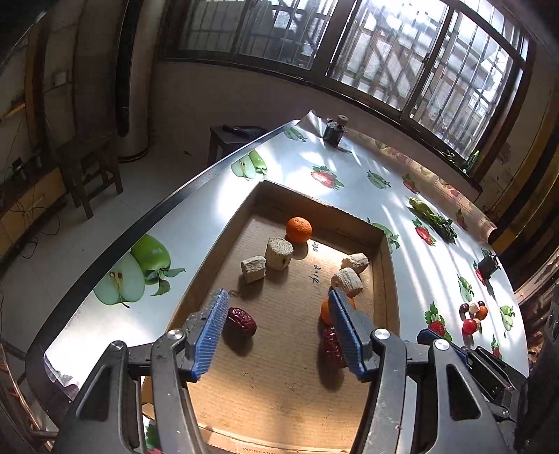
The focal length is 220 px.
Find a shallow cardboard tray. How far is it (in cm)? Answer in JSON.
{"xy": [268, 394], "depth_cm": 15.0}
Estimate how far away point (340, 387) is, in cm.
16.6
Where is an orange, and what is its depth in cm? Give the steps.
Location: (297, 229)
Edges: (285, 230), (312, 230)
Apparent size = 312 − 285 = 27 px
Physical size ≈ 3.3 cm
Distance from the camera = focal length × physical size / apparent size = 220 × 3.3 / 27 = 26.9 cm
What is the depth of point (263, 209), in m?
0.309
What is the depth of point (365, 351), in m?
0.071
